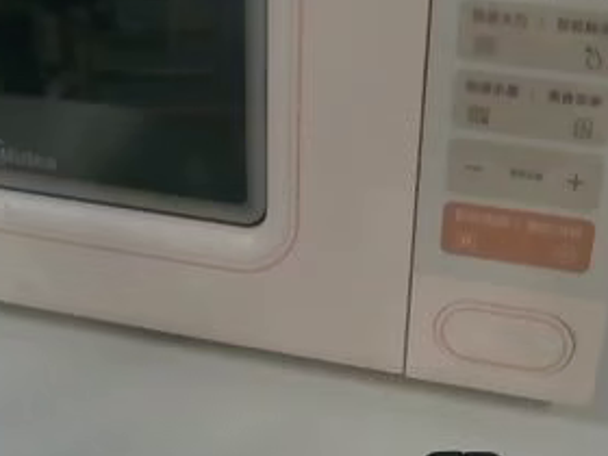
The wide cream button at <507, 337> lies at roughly 35.4 centimetres from the camera.
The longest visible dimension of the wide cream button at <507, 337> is 5.8 centimetres.
